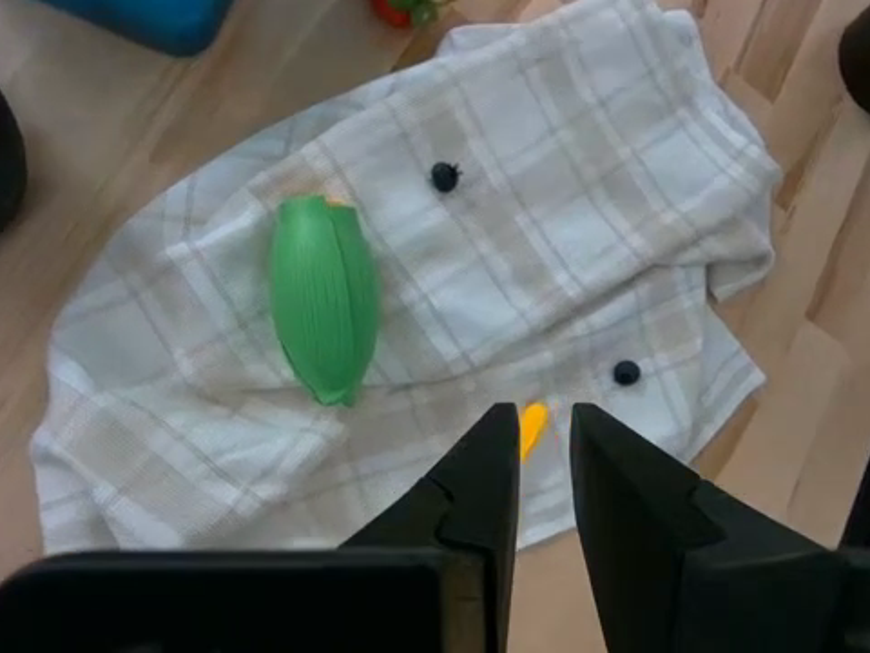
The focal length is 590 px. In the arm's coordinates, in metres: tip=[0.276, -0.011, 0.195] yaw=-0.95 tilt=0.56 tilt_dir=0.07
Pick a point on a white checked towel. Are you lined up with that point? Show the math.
White checked towel: at (551, 265)
Going straight down, the gripper lands at: (398, 413)
Error right in the image ≈ 0.081 m
Error up in the image ≈ 0.080 m
Image right, in the arm's axes = (cos(yaw), sin(yaw)) = (cos(-0.95), sin(-0.95)) = (0.582, -0.813)
Image up, in the arm's axes = (-sin(yaw), cos(yaw)) = (0.813, 0.582)
Move = error right * image right + error up * image up = 0.081 * (0.582, -0.813) + 0.080 * (0.813, 0.582) = (0.112, -0.019) m
New position = tip + move = (0.276, -0.011) + (0.112, -0.019) = (0.388, -0.030) m
Distance to move = sqrt(0.112^2 + (-0.019)^2) = 0.114 m
Lined up (within 0.02 m)? 0.114 >= 0.02, so no
